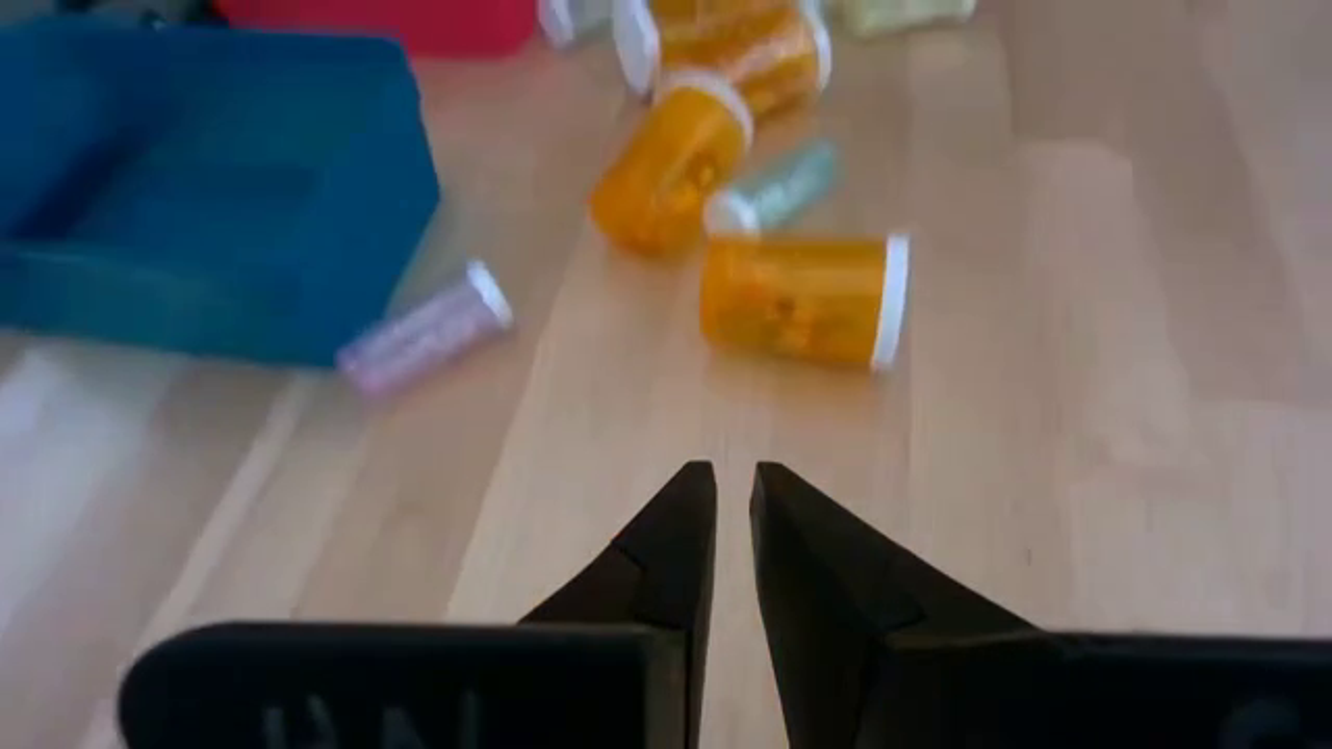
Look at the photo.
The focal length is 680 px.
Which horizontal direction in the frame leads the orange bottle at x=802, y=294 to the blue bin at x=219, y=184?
left
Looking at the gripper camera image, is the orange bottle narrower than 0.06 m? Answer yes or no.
yes
